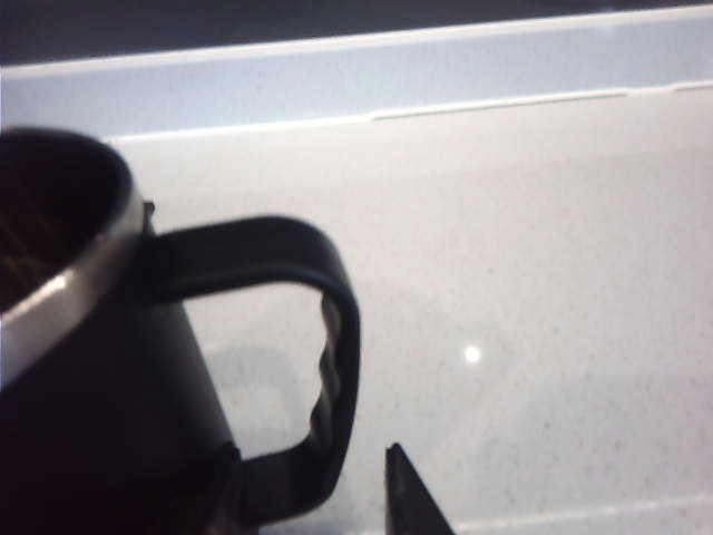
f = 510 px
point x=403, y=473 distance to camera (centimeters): 8.3
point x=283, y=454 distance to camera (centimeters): 13.5
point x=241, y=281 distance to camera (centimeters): 8.2
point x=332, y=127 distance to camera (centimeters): 37.8
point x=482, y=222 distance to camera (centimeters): 26.2
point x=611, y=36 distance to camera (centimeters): 36.5
